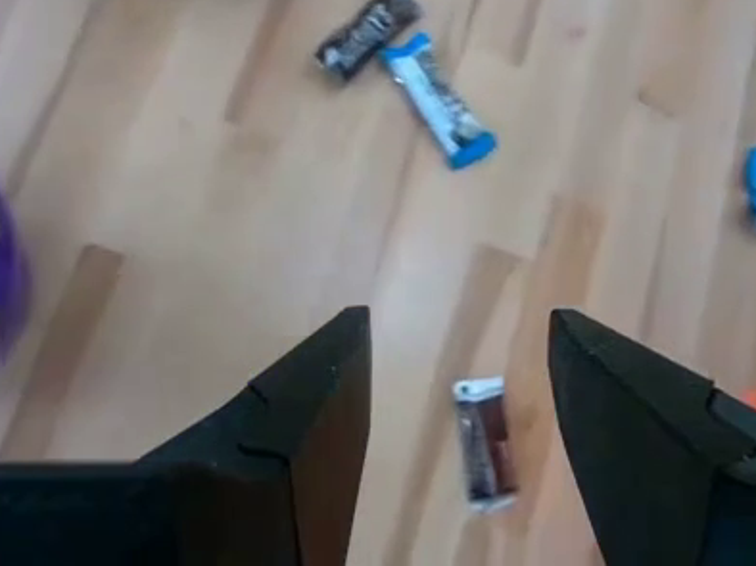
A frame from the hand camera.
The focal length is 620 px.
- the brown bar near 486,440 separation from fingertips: 289 mm
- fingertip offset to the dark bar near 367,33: Left by 36 mm, then up by 36 mm, then forward by 317 mm
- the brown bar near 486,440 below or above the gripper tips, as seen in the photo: Below
